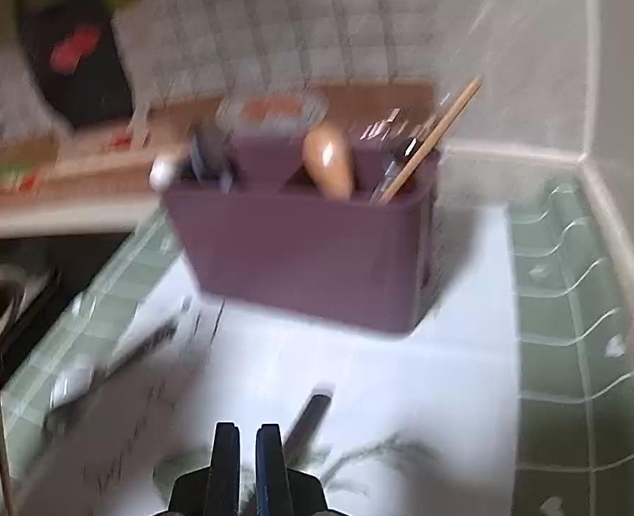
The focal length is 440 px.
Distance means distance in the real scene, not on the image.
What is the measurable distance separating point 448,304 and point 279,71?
26.6cm

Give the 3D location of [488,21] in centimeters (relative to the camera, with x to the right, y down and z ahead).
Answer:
(15.3, -20.7, 32.0)

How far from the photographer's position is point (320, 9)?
354mm

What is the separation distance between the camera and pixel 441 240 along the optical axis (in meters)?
0.38

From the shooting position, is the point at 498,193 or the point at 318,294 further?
the point at 498,193

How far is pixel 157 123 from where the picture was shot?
47.2cm

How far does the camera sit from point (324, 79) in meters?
0.40

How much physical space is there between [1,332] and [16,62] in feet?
1.22

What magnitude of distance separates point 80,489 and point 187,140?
1.258 feet

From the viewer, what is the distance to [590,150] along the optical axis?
0.35 metres

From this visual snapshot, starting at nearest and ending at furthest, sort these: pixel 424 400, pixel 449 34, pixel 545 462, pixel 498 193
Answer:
pixel 545 462 < pixel 424 400 < pixel 449 34 < pixel 498 193

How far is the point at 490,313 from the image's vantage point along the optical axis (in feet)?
0.99

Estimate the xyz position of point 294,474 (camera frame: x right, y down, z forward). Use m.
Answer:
(-0.004, 0.050, 0.093)

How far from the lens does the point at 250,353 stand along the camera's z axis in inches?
11.82

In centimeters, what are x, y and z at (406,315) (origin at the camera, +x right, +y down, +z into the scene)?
(6.0, 3.6, 28.3)

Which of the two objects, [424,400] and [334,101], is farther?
[334,101]

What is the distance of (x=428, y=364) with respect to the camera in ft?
0.90

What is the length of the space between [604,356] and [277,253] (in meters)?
0.23

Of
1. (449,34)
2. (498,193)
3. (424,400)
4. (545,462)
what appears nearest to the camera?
(545,462)

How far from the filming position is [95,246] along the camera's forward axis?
449 millimetres

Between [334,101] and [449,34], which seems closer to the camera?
[449,34]

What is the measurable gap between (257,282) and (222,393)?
3.27 inches

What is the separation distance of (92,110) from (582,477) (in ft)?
1.96
